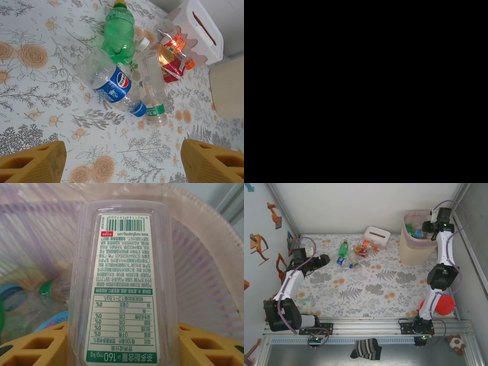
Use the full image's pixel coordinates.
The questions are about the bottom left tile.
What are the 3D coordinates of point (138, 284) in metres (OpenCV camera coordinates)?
(0.008, 0.005, 0.074)

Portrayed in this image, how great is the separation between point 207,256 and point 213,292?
27 mm

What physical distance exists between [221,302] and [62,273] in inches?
7.28

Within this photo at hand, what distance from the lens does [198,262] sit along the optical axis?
0.390 feet

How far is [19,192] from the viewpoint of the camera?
0.110m

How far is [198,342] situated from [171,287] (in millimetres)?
29

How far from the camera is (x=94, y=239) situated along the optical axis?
8.2cm

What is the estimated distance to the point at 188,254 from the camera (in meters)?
0.127

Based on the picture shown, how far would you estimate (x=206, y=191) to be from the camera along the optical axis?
10.93 inches

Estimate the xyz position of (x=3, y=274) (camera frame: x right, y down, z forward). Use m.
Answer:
(-0.139, 0.001, 0.175)

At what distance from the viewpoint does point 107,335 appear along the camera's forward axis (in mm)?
66

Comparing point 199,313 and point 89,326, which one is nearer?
point 89,326

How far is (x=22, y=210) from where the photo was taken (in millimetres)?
122

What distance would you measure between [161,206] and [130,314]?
6.5 cm

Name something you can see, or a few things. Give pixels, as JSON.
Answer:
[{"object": "clear white-labelled bottle", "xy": [122, 278]}]

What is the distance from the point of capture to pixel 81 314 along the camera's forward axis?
0.229 ft

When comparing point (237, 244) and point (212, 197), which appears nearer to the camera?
point (237, 244)

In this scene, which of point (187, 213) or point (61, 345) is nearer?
point (61, 345)
